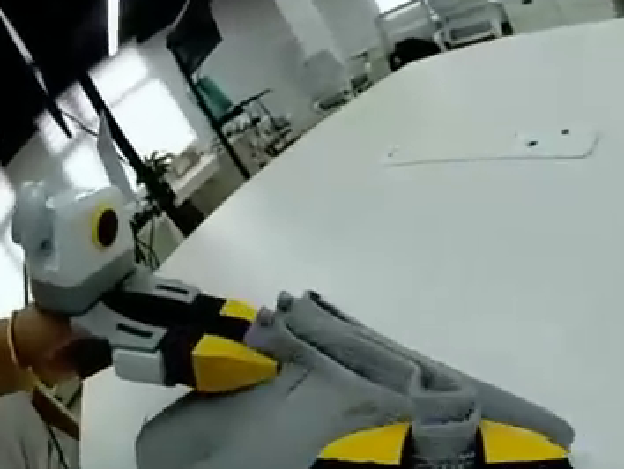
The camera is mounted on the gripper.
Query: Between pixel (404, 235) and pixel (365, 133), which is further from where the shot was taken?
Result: pixel (365, 133)
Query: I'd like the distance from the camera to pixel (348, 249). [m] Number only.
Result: 0.334
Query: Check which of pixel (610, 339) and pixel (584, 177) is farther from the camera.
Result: pixel (584, 177)
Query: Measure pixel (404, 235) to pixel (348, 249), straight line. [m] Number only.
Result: 0.058
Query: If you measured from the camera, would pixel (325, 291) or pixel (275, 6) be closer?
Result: pixel (325, 291)
